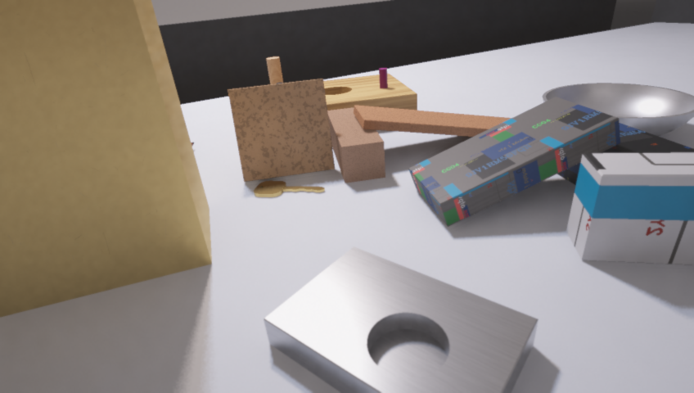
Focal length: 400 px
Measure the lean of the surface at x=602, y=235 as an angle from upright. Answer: about 0°
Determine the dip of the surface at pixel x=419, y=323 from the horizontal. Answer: about 90°
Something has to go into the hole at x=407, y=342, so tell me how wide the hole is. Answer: about 32 mm
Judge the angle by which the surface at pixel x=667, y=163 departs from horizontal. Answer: about 0°
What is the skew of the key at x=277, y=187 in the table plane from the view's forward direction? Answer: about 77°
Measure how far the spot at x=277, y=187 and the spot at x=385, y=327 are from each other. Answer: about 175 mm
